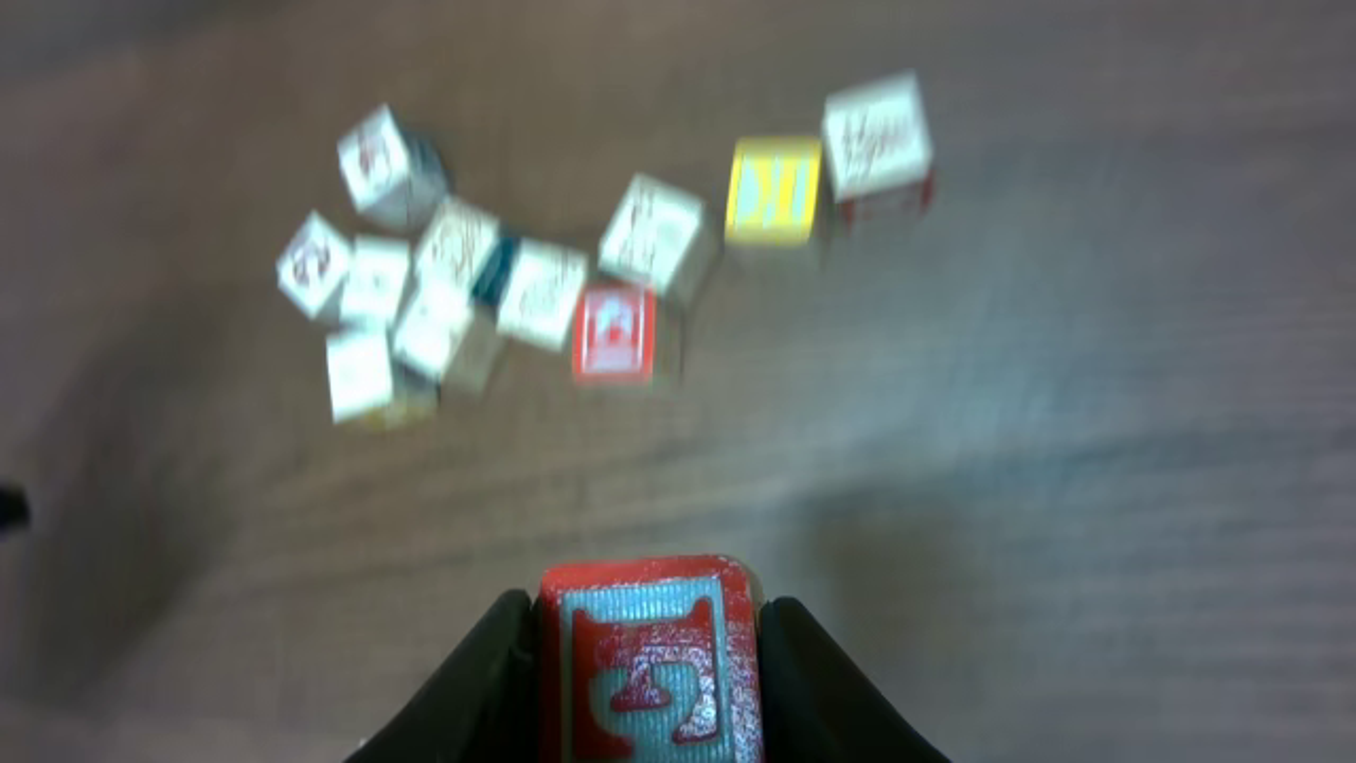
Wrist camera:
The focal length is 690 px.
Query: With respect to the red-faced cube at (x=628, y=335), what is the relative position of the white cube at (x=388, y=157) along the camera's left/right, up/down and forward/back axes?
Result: 10.3cm left / 7.8cm up / 5.2cm forward
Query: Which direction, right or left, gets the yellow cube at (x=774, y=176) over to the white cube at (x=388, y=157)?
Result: left
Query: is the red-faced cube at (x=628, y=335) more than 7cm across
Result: no
